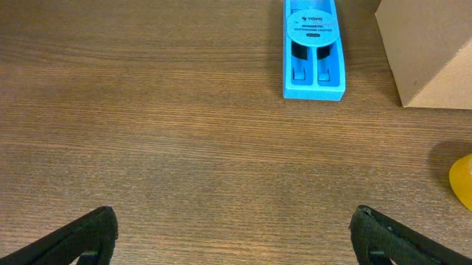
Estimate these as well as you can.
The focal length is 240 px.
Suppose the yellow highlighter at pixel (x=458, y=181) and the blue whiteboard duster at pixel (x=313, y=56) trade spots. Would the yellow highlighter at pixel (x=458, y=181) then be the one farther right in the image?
no
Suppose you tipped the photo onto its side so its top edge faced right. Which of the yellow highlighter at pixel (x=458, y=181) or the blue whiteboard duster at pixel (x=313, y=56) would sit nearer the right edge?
the blue whiteboard duster
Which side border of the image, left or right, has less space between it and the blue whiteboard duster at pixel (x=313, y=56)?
right
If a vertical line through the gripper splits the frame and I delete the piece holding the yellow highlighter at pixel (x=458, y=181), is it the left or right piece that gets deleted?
right
